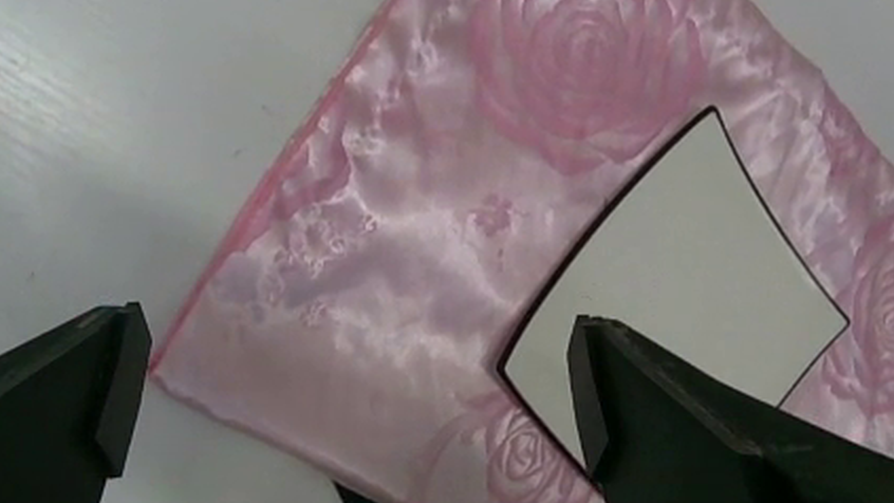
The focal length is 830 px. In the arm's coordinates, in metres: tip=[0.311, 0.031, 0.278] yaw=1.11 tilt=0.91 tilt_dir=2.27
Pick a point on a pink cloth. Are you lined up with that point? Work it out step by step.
Pink cloth: at (559, 28)
Going straight down, the gripper lands at: (118, 233)
Error right in the picture ≈ 0.240 m
Error up in the picture ≈ 0.111 m
Picture right, in the arm's axes = (cos(yaw), sin(yaw)) = (cos(1.11), sin(1.11)) = (0.445, 0.896)
Picture up, in the arm's axes = (-sin(yaw), cos(yaw)) = (-0.896, 0.445)
Move = error right * picture right + error up * picture up = 0.240 * (0.445, 0.896) + 0.111 * (-0.896, 0.445) = (0.007, 0.264) m
Goal = tip + move = (0.311, 0.031) + (0.007, 0.264) = (0.318, 0.295) m
Length of the move = sqrt(0.007^2 + 0.264^2) = 0.264 m
Lined up (within 0.02 m)? 0.264 >= 0.02, so no
